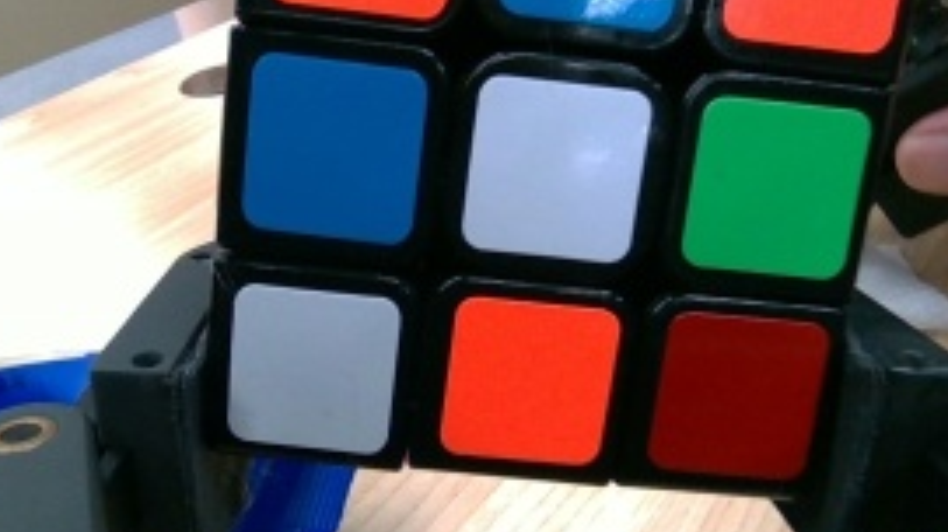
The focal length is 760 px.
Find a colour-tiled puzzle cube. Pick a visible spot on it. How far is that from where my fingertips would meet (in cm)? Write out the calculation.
Where the fingertips would meet: at (476, 289), depth: about 11.2 cm
Colour-tiled puzzle cube: at (564, 54), depth: about 7.1 cm
Ahead = object depth - fingertip depth = 7.1 - 11.2 = -4.1 cm
Right of the fingertips: about 0.5 cm
Down from the fingertips: about -2.3 cm
Distance = sqrt(ahead^2 + right^2 + down^2) = sqrt((-4.1)^2 + 0.5^2 + (-2.3)^2) = 4.7 cm
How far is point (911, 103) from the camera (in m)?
0.201
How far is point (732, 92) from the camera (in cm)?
7.1
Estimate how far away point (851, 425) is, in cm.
7.3
